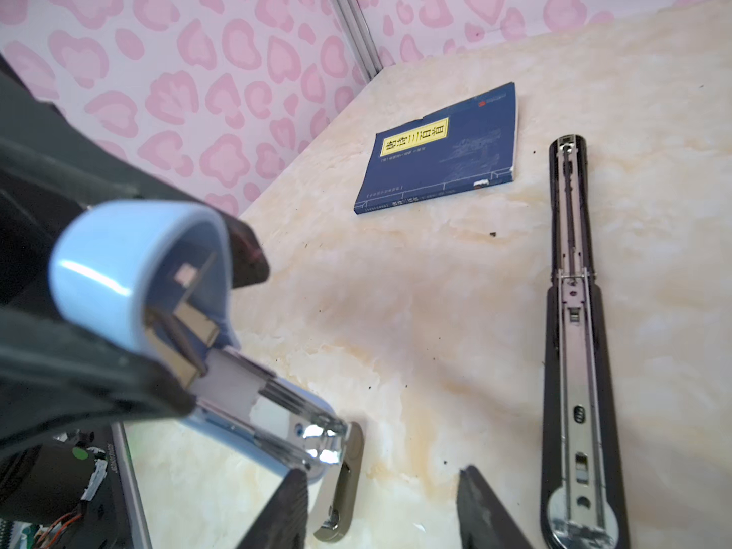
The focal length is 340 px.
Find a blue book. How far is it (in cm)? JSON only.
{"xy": [450, 152], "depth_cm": 38.2}
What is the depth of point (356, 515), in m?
0.215
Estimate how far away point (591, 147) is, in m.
0.306
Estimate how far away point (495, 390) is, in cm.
22.0
